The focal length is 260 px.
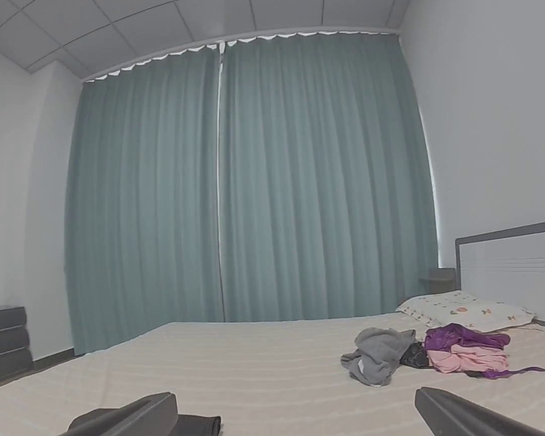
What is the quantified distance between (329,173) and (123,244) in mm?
1788

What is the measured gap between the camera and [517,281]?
89.9 cm

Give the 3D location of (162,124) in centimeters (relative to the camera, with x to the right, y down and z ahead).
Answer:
(-96.7, -83.9, 223.6)

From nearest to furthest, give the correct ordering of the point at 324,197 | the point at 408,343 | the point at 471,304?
1. the point at 408,343
2. the point at 471,304
3. the point at 324,197

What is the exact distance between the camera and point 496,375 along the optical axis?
0.456 m

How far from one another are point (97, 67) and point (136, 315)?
2543 millimetres

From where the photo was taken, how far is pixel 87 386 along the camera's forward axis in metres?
0.590

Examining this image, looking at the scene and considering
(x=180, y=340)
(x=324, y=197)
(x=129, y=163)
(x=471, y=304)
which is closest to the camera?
(x=471, y=304)

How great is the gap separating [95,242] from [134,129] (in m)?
1.077

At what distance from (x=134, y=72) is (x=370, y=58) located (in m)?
2.257

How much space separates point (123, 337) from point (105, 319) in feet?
0.813

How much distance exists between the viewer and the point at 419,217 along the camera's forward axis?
184.5cm

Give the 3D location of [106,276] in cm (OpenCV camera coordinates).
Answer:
(-147.0, 46.4, 207.1)

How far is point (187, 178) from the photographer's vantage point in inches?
82.64

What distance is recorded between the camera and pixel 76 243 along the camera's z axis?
7.089 feet

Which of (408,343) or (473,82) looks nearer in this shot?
(408,343)

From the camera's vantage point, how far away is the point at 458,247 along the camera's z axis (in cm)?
145.1

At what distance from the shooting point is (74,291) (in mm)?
2084

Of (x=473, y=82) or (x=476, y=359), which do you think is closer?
(x=476, y=359)

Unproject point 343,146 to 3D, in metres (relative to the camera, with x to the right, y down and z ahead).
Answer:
(0.545, -0.561, 1.999)

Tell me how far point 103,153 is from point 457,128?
9.494ft

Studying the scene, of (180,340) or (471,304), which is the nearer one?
(471,304)

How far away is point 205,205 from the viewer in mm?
2040
